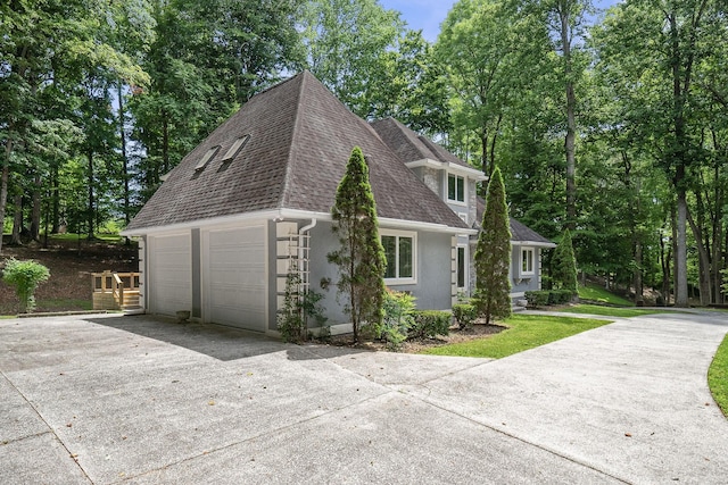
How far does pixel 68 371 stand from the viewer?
590 cm

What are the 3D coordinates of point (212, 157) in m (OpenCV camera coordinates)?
(-4.81, -2.70, 12.70)

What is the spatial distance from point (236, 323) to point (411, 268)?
4.78 m

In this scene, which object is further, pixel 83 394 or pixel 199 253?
pixel 199 253

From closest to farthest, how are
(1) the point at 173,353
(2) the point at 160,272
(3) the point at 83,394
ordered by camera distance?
1. (3) the point at 83,394
2. (1) the point at 173,353
3. (2) the point at 160,272

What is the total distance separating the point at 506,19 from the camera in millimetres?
24562

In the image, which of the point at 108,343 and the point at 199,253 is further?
the point at 199,253

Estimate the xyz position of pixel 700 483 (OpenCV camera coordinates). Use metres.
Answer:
(2.65, 1.90, 3.16)

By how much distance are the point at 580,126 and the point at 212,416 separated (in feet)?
91.6

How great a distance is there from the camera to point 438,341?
29.9 feet

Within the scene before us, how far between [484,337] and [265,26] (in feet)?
73.8

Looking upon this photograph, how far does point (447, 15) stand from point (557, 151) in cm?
1268

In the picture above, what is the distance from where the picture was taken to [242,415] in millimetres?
4332

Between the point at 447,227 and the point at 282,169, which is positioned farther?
the point at 447,227

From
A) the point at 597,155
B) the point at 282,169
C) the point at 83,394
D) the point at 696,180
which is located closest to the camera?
the point at 83,394

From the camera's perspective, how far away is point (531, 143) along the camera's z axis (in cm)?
2725

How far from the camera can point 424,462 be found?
3.39 meters

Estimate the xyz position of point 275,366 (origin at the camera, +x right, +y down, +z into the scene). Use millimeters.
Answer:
(-1384, 1946, 6297)

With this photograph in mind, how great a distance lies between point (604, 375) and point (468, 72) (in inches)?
1046

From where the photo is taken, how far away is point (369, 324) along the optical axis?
8219 millimetres

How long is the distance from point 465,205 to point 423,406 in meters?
15.0

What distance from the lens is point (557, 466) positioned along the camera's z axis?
3.38 m

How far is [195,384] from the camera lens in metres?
5.36
